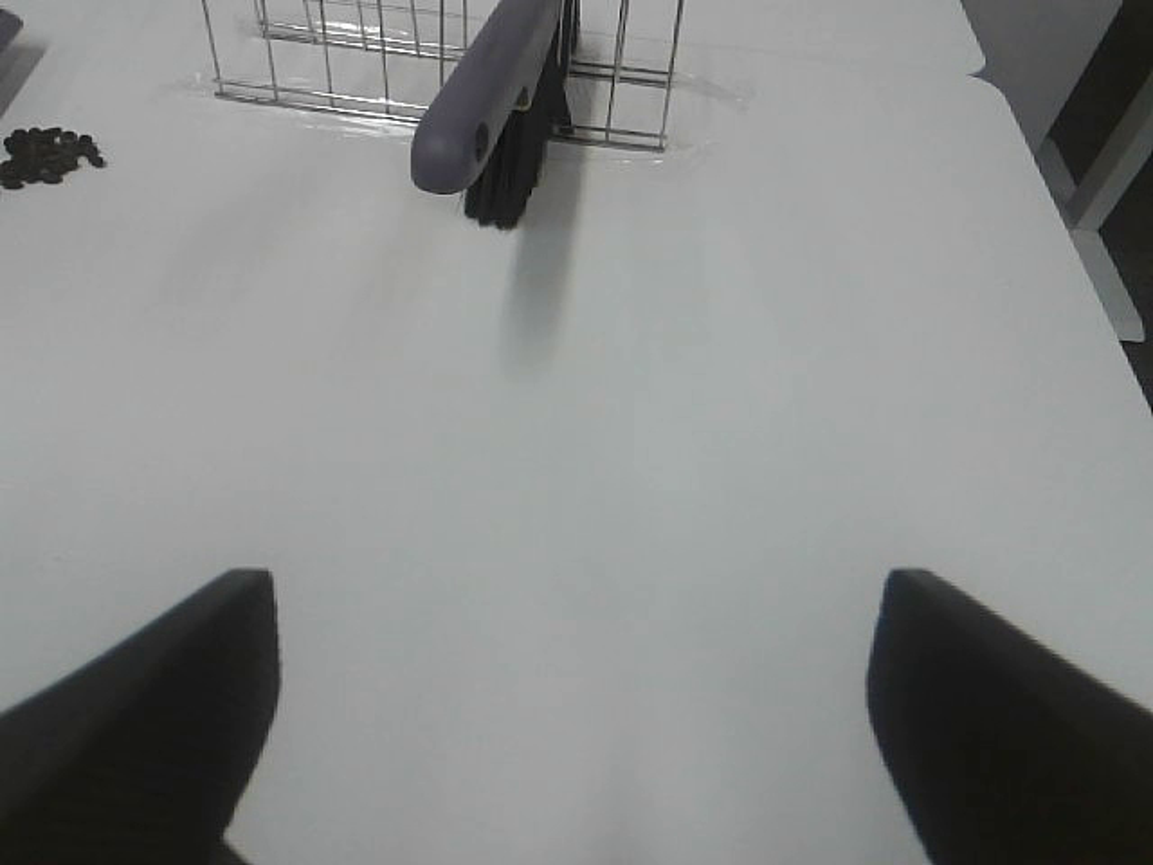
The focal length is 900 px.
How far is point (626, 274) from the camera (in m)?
0.514
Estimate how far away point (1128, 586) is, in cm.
40.3
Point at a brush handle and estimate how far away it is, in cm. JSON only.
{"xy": [494, 76], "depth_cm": 40.6}
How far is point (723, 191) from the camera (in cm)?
57.4
